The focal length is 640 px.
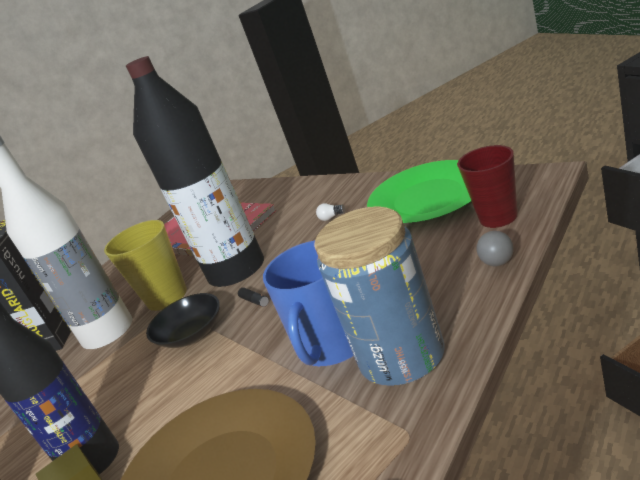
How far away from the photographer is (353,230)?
57.3 centimetres

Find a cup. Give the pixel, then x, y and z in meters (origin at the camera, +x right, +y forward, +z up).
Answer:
(148, 263), at (-0.226, 0.846, -0.031)

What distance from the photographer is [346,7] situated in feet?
11.867

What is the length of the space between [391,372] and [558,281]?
1658 millimetres

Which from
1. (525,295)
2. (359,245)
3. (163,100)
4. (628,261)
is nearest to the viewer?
(359,245)

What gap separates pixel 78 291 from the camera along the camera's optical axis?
2.687 feet

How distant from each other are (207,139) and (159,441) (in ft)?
1.230

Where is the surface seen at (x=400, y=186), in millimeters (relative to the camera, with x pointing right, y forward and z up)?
(119, 950, 79)

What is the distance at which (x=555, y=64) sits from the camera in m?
3.734

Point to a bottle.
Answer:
(192, 178)

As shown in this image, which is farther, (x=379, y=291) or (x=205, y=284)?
(x=205, y=284)

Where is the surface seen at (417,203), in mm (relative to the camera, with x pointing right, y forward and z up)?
(136, 897, 51)

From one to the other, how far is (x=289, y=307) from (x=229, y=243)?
0.798 feet

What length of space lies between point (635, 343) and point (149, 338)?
1.295 metres

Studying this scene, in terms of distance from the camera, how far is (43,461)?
691mm

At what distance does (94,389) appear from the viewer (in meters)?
0.776

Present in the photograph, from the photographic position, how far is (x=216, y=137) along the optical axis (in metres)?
3.479

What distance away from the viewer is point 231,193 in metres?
0.853

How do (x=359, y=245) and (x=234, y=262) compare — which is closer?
(x=359, y=245)
